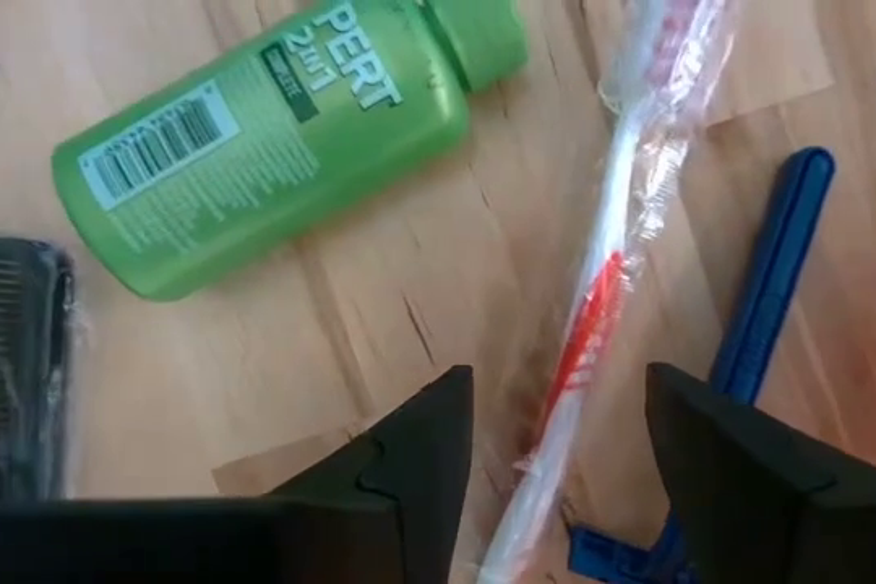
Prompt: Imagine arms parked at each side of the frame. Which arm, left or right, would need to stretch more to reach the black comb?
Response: right

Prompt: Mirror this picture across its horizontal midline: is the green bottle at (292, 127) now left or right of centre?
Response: left

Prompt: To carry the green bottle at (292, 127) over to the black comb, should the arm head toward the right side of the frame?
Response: no

